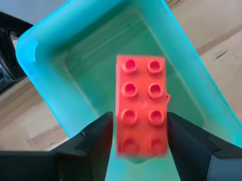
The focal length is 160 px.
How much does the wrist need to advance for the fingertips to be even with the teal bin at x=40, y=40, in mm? 64
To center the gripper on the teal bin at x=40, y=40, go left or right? left
